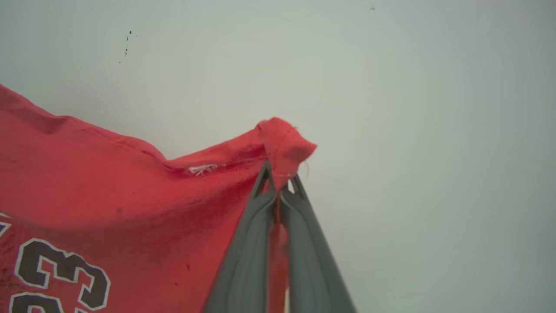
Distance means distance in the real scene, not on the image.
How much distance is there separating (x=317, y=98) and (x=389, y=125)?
131mm

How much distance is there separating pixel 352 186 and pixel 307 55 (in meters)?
0.24

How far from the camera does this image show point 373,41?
13.60 inches

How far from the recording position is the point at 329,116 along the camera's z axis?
36.8cm

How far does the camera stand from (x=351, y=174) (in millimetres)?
373

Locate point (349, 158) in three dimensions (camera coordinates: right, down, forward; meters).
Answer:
(0.127, 0.007, 0.371)

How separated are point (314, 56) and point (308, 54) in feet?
0.04

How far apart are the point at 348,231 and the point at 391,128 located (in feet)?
0.64

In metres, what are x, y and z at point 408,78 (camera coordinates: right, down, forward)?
(0.216, -0.125, 0.344)

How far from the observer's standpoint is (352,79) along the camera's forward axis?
356mm

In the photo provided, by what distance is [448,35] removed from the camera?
0.33m

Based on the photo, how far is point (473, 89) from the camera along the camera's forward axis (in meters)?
0.33

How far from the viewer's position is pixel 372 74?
35.2 centimetres

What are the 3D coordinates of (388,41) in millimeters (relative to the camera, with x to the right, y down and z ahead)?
(184, -186, 342)

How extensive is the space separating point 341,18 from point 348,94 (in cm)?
12.5

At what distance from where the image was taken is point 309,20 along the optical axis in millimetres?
353

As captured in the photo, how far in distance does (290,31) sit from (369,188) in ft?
1.00

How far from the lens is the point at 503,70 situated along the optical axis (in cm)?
32.2
